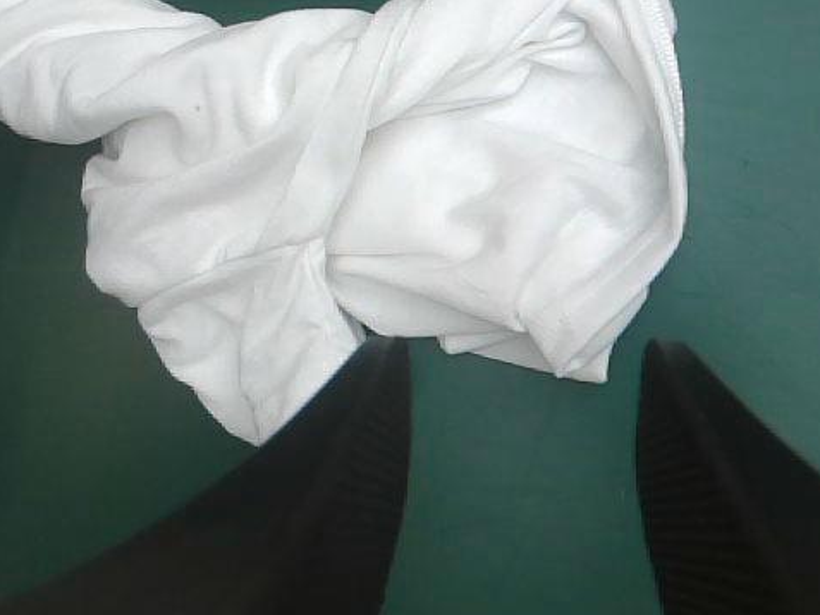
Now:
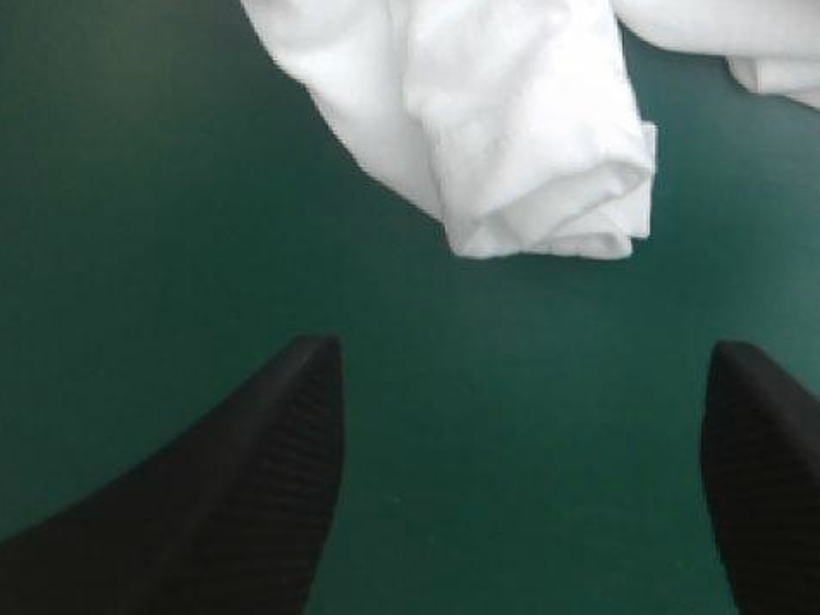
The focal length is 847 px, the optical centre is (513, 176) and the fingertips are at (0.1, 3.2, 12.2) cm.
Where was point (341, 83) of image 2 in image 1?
[210, 381]
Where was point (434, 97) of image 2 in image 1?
[255, 383]
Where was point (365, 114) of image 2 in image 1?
[224, 397]
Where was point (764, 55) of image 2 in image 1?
[444, 334]
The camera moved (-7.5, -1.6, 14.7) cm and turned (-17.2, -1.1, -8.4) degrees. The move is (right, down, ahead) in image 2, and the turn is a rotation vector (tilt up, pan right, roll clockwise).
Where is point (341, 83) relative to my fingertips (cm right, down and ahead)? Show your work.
Match in image 1: (210, 381)
Lens distortion: small
With the camera's turn undone = (210, 381) rotated by (17.2, 1.1, 8.4) degrees = (226, 79)
Disparity in x = 226 - 341 = -115 px
Pixels from centre = 226 - 513 = -287 px
Depth = (focal length * move right - pixels from centre * move ahead) / disparity = (847 * (-7.5) - (-287) * 14.7) / (-115) = (-6352.5 - (-4218.9)) / (-115) = -2133.6 / (-115) = 18.6 cm
Right of the camera = (x - centre x) * depth / focal length = (341 - 513) * 18.6 / 847 = -3.8 cm
Down from the camera = (y - centre y) * depth / focal length = (83 - 176) * 18.6 / 847 = -2.0 cm
From the fingertips = (right, down, depth) - fingertips = (-3.8, -2.0, 18.6) - (0.1, 3.2, 12.2) = (-3.9, -5.2, 6.4) cm
Between the fingers? no
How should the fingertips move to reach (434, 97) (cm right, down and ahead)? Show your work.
Match in image 1: (255, 383)
Lens distortion: small
With the camera's turn undone = (255, 383) rotated by (17.2, 1.1, 8.4) degrees = (270, 88)
Disparity in x = 270 - 434 = -164 px
Pixels from centre = 270 - 513 = -243 px
Depth = (focal length * move right - pixels from centre * move ahead) / disparity = (847 * (-7.5) - (-243) * 14.7) / (-164) = (-6352.5 - (-3572.1)) / (-164) = -2780.4 / (-164) = 17.0 cm
Right of the camera = (x - centre x) * depth / focal length = (434 - 513) * 17.0 / 847 = -1.6 cm
Down from the camera = (y - centre y) * depth / focal length = (97 - 176) * 17.0 / 847 = -1.6 cm
From the fingertips = (right, down, depth) - fingertips = (-1.6, -1.6, 17.0) - (0.1, 3.2, 12.2) = (-1.7, -4.8, 4.8) cm
Between the fingers? no
